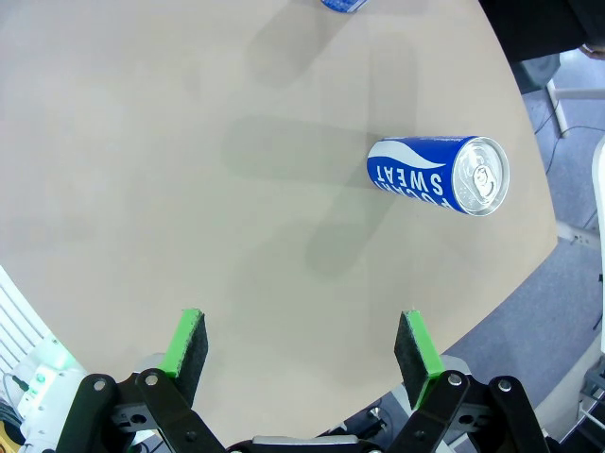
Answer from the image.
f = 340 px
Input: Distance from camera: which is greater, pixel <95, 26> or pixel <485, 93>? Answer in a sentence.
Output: That would be pixel <485, 93>.
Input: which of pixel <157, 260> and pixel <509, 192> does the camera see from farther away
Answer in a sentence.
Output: Pixel <509, 192> is more distant.
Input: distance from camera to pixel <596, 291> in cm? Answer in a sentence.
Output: I'd estimate 186.8 cm.
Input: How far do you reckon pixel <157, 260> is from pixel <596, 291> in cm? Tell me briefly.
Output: About 285.1 cm.
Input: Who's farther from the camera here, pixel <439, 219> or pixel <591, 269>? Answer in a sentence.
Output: Pixel <591, 269> is further away.
